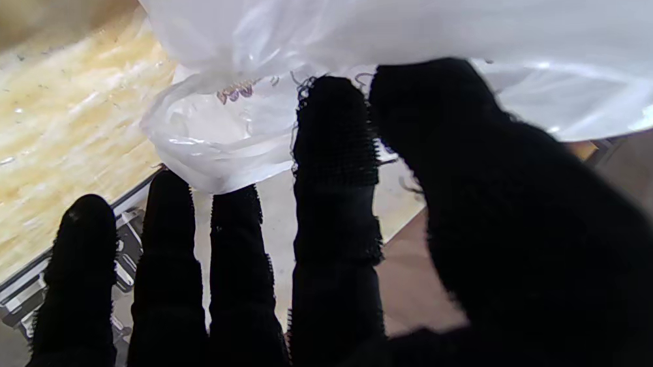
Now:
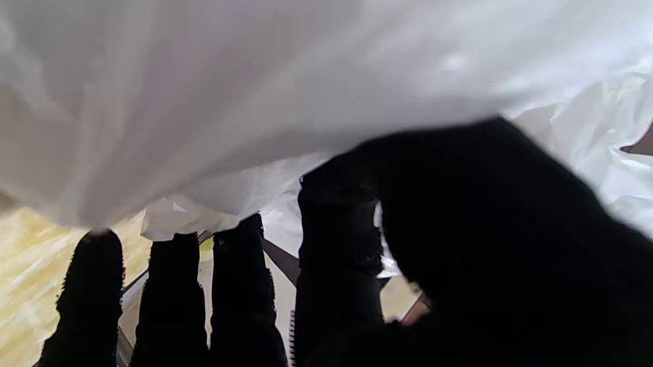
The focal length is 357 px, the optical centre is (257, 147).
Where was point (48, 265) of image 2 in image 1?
[100, 104]
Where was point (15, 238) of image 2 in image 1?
[82, 49]
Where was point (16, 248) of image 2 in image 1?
[81, 64]
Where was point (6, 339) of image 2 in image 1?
[55, 186]
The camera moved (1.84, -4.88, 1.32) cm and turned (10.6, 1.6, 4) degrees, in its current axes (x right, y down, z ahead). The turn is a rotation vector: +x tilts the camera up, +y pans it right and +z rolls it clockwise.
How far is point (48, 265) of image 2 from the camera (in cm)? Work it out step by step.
In image 1: (100, 104)
Lens distortion: small
Without the rotation = (100, 104) rotated by (-10.6, -1.6, -4) degrees = (88, 182)
Parallax in y = 182 - 265 = -83 px
Pixels from centre = 182 - 147 = 35 px
Depth = (focal length * move down - pixels from centre * move ahead) / parallax = (357 * (-4.88) - 35 * 1.32) / (-83) = (-1742.16 - 46.2) / (-83) = -1788.36 / (-83) = 21.5 cm
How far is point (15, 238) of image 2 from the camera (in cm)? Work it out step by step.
In image 1: (82, 49)
Lens distortion: small
Without the rotation = (82, 49) rotated by (-10.6, -1.6, -4) degrees = (71, 129)
Parallax in y = 129 - 238 = -109 px
Pixels from centre = 129 - 147 = -18 px
Depth = (focal length * move down - pixels from centre * move ahead) / parallax = (357 * (-4.88) - (-18) * 1.32) / (-109) = (-1742.16 - (-23.76)) / (-109) = -1718.4 / (-109) = 15.8 cm
